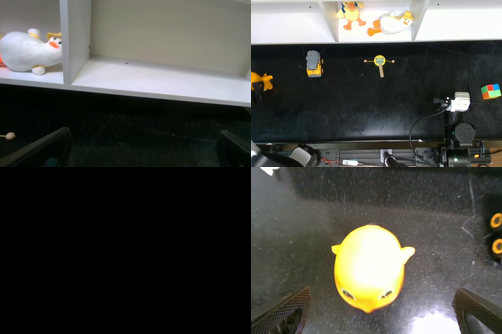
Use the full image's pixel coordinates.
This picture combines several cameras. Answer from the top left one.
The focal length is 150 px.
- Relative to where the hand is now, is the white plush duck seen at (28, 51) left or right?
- Left for the white plush duck seen at (28, 51).
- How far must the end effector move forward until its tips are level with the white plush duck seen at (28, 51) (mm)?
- Roughly 195mm ahead of the tips.
